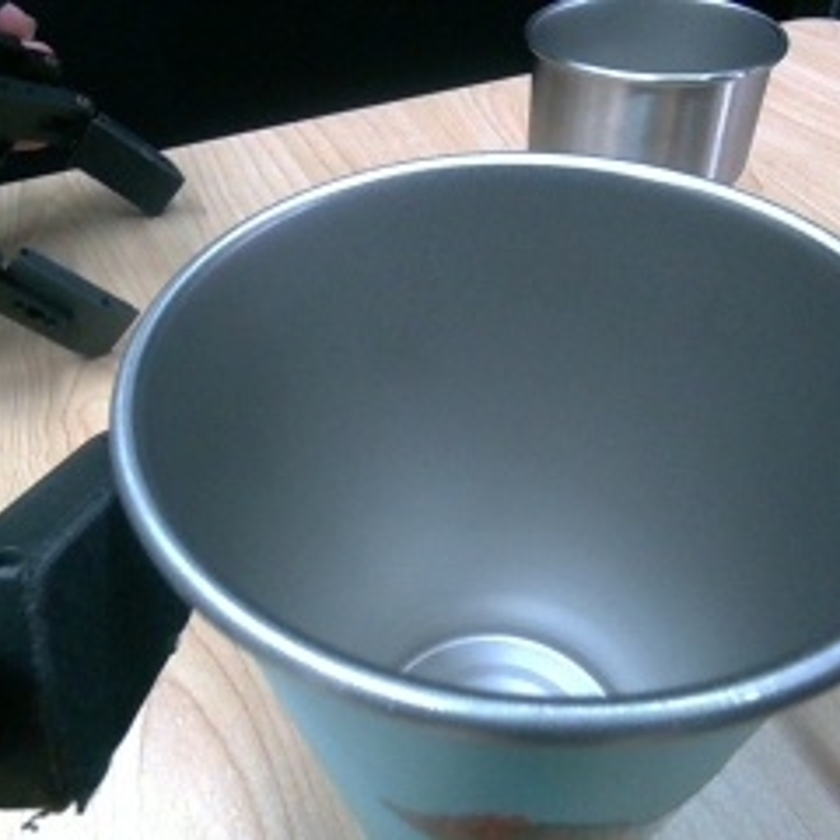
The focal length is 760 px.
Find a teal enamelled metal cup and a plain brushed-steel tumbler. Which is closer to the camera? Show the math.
Teal enamelled metal cup: pixel (551, 439), depth ≈ 12.8 cm
Plain brushed-steel tumbler: pixel (673, 54), depth ≈ 26.1 cm
Depths: 12.8 < 26.1
Closer: teal enamelled metal cup
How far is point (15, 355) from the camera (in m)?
0.263
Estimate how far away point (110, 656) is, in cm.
7.2
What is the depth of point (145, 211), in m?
0.324
